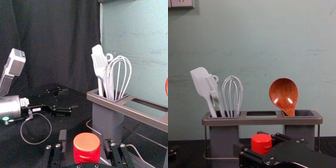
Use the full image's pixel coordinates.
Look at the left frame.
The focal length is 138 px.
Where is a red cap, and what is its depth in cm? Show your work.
Position in the image: (86, 147)
Endpoints: (73, 148), (100, 148)
Apparent span = 100 - 73 = 27 px
True span: about 2.9 cm
Distance = focal length * true span / apparent span = 138 * 2.9 / 27 = 14.8 cm
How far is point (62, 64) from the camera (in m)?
0.864
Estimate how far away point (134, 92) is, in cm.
81.6
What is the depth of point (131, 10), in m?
0.712
